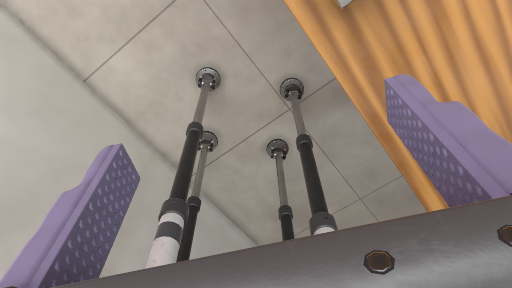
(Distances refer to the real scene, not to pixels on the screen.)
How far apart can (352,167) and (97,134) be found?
1.085 meters

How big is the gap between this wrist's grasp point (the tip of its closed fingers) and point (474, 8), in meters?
0.495

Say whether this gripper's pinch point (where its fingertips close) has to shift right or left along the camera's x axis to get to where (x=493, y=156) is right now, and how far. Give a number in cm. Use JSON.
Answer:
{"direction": "right", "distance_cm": 5.9}

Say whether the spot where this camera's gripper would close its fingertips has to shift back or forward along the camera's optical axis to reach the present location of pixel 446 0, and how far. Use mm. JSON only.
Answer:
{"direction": "forward", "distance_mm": 340}

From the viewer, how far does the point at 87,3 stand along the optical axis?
50.55 inches

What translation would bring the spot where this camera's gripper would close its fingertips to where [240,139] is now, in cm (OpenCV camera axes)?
(-6.7, -1.5, 141.6)

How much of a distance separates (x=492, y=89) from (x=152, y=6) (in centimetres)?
111.9

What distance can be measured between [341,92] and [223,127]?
0.512 meters

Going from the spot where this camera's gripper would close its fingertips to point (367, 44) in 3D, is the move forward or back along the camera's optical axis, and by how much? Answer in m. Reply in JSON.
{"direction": "forward", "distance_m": 0.368}

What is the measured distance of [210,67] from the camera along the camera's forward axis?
4.600ft

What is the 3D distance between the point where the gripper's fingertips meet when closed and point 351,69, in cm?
42.6

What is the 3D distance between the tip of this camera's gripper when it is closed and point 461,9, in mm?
484

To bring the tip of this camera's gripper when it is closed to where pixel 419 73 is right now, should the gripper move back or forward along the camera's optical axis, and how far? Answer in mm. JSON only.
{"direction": "forward", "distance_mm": 391}

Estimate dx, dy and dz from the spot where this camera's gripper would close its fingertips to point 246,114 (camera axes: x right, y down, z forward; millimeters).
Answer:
(-39, -119, 1357)

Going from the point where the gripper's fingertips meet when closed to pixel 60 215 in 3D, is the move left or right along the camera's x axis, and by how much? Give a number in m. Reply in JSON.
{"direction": "left", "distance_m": 0.062}

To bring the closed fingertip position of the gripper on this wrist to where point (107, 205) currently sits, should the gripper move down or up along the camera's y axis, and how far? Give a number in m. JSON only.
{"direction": "down", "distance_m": 0.028}

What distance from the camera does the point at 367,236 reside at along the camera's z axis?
62 millimetres

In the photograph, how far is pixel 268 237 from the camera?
6.098 ft

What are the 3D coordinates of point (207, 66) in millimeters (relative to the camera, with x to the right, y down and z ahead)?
(-189, -303, 1404)

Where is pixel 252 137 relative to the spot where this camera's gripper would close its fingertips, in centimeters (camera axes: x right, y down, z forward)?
(-1.4, -2.3, 141.2)
